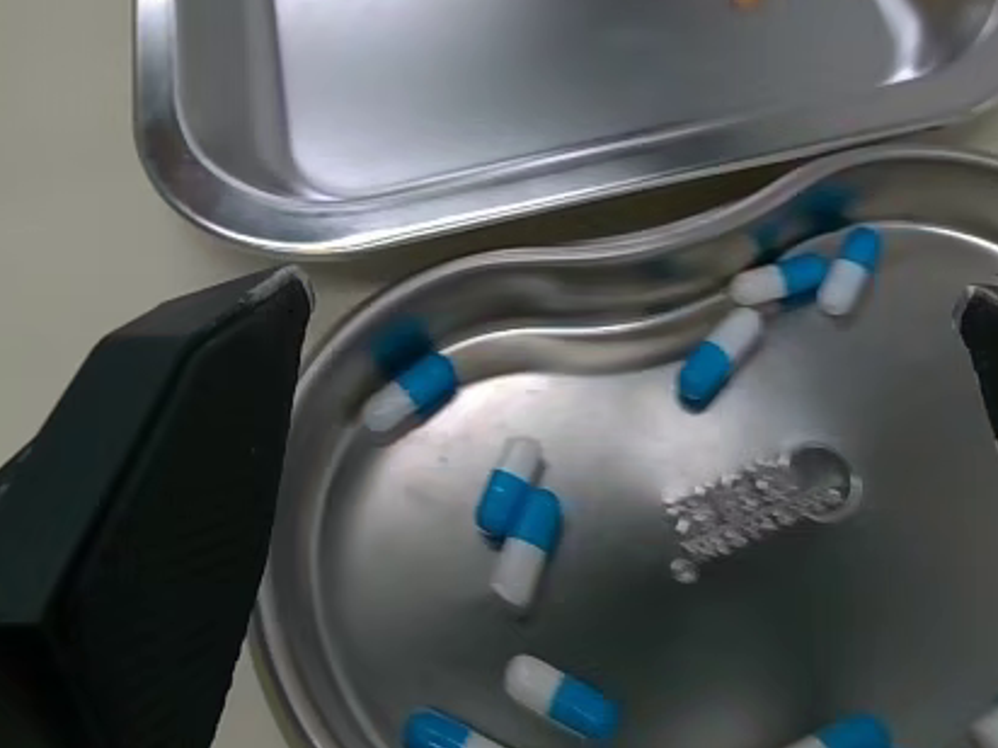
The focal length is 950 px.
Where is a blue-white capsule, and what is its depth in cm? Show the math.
Pixel: (555, 695)
Endpoints: (507, 671), (616, 725)
Span in pixels = sqrt((616 - 507)^2 + (725 - 671)^2) = 122 px
True span: about 2.0 cm
Depth = focal length * true span / span in pixels = 950 * 2.0 / 122 = 15.6 cm
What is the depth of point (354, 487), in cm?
18.1
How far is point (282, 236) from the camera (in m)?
0.188
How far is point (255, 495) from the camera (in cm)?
8.4
